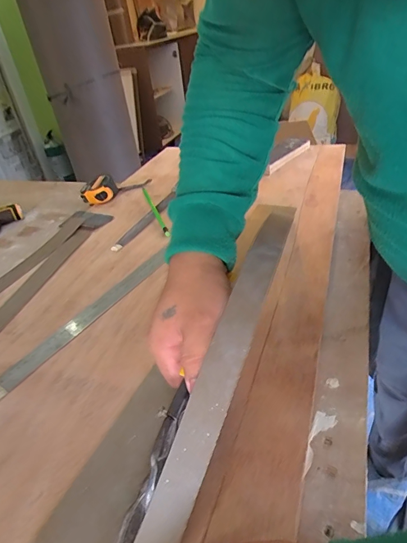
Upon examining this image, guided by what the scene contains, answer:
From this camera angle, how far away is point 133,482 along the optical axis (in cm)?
27.6

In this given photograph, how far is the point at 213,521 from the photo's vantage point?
0.813 feet

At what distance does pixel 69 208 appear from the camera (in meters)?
0.76

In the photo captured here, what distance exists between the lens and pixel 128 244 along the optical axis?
0.59 metres

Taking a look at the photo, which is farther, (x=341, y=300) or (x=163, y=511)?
(x=341, y=300)

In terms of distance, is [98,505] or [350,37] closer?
[350,37]

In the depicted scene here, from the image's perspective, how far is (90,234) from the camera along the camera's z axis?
0.62m

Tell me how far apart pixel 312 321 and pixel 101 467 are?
0.26 meters

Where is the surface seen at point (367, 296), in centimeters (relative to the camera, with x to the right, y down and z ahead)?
(20.1, 3.1, 43.9)

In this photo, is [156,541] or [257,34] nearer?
[156,541]

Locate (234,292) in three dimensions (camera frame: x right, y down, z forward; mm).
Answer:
(26, 17, 297)

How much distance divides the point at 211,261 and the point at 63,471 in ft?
0.69

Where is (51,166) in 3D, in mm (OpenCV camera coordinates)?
(-1067, -733, 2667)

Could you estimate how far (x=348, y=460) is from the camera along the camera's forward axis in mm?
280

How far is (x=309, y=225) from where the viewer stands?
1.877 feet

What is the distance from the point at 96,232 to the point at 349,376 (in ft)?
1.52

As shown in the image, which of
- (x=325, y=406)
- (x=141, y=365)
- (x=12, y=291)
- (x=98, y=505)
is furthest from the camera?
(x=12, y=291)

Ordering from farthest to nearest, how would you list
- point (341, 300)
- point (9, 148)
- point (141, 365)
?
point (9, 148) > point (341, 300) > point (141, 365)

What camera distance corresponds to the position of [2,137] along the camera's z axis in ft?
7.85

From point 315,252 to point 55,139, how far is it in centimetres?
261.1

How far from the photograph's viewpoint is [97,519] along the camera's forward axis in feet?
0.83

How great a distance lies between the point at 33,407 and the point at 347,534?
0.29 meters

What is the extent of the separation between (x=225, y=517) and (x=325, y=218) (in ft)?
1.52
